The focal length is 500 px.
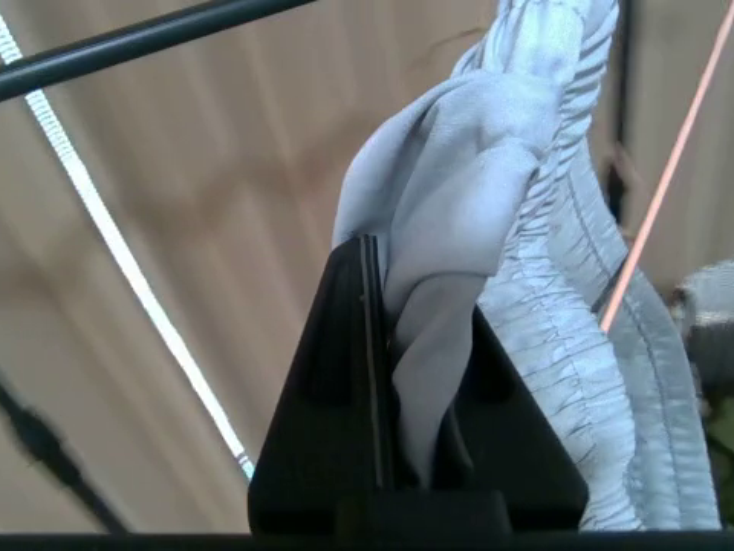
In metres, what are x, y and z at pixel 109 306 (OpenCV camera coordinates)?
(-0.315, 0.038, 0.592)

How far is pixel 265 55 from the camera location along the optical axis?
0.541 metres

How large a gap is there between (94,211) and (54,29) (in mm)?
181

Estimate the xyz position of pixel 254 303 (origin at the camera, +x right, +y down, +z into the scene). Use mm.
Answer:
(-157, 39, 689)

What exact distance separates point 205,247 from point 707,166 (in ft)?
2.831

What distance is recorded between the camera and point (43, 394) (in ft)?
2.063

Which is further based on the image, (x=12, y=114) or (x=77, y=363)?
(x=77, y=363)

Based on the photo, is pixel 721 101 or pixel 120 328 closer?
pixel 120 328

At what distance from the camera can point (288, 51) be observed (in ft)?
1.800

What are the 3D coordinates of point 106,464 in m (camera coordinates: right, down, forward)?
(-0.388, 0.282, 0.719)

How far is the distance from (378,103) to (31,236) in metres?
0.431

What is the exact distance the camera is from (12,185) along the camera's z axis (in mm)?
496

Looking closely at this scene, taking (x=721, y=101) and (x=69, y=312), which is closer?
(x=69, y=312)

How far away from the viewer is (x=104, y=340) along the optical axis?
0.618 m

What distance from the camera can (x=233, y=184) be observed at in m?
0.597

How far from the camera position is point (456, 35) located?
2.048 ft

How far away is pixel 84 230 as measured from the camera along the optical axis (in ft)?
1.762

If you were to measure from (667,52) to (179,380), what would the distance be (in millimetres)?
865

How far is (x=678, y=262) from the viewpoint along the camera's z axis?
39.34 inches

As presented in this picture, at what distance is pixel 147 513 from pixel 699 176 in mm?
1113

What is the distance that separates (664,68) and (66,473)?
0.945 metres
